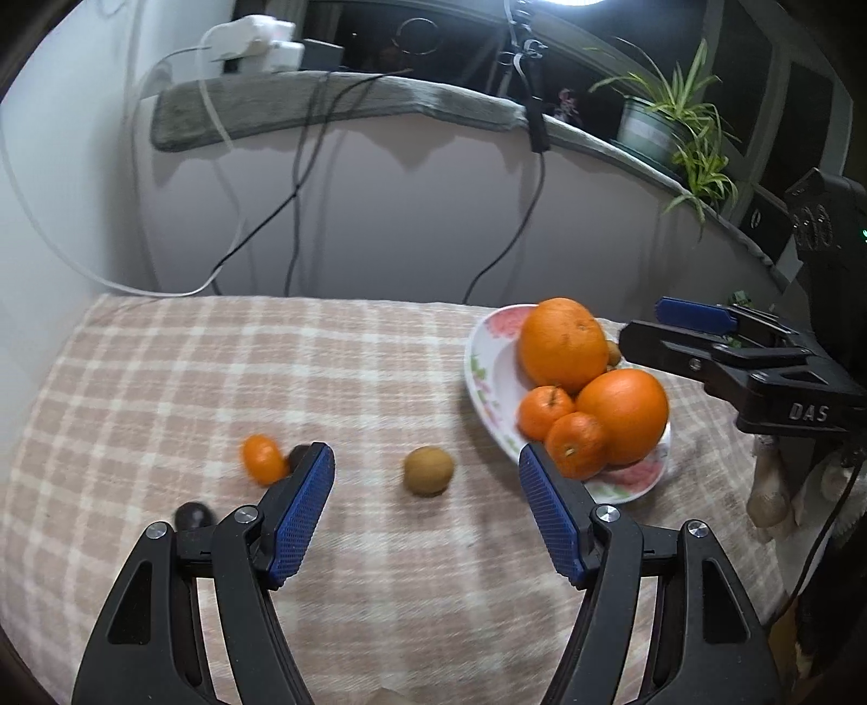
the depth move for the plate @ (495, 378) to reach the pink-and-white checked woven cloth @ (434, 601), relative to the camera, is closer
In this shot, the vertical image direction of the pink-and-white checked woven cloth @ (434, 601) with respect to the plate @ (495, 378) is down.
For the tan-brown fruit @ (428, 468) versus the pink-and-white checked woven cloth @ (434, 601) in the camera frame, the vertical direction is up.
